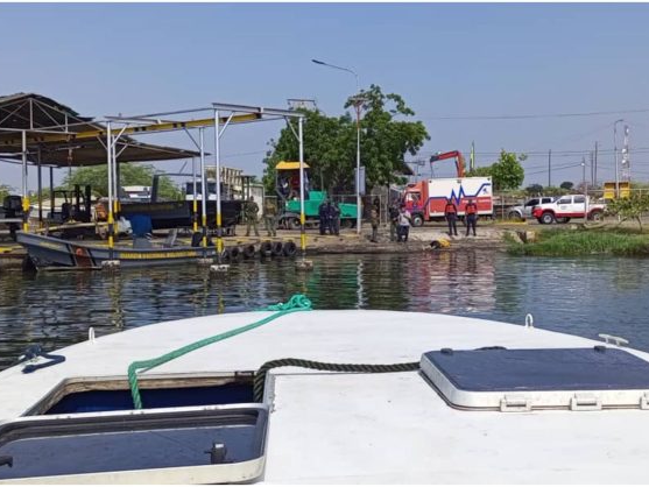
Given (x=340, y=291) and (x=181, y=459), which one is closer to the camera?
(x=181, y=459)

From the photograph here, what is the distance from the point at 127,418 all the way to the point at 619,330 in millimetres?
9603

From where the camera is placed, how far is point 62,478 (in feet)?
6.24

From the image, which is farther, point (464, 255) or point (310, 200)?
point (310, 200)

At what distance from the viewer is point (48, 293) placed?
1531 centimetres

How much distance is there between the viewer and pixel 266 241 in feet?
81.3

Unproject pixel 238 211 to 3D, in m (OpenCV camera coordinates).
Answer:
(-3.30, -1.23, 28.67)

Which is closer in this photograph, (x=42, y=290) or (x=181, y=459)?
(x=181, y=459)

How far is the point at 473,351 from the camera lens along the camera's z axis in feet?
10.6

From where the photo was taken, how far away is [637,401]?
101 inches

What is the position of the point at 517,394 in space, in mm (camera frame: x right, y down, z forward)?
(666, 519, 2563)

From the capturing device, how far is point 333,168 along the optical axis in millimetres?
42872

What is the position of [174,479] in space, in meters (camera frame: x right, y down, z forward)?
(-0.38, 0.60, 1.90)

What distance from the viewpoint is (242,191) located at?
30666 millimetres

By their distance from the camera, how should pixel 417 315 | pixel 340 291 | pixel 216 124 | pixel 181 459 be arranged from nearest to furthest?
pixel 181 459 < pixel 417 315 < pixel 340 291 < pixel 216 124

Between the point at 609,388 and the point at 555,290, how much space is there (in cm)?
1335

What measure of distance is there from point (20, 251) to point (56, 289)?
5620 mm

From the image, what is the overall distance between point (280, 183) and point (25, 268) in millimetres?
19039

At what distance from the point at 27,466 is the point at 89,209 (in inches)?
1110

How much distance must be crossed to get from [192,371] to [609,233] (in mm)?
28946

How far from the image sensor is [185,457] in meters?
2.09

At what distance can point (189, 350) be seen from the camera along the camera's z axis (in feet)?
12.8

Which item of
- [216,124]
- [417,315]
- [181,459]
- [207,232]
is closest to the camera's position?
[181,459]
